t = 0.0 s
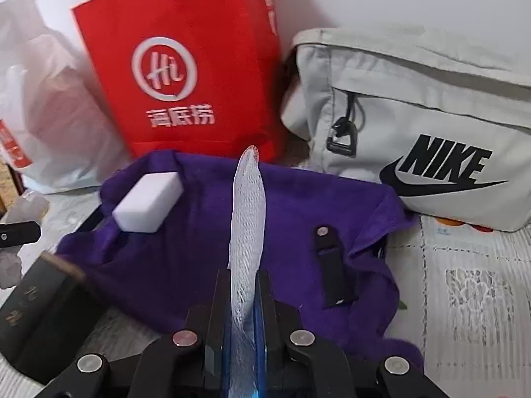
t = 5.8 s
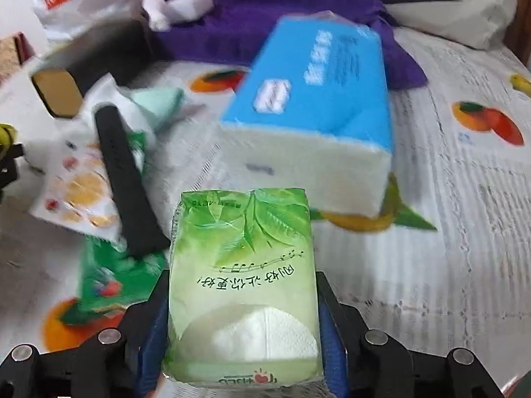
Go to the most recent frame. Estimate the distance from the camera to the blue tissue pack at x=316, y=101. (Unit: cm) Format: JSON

{"estimate_cm": 14.5}

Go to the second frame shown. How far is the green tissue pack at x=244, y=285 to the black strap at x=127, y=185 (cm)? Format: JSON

{"estimate_cm": 11.3}

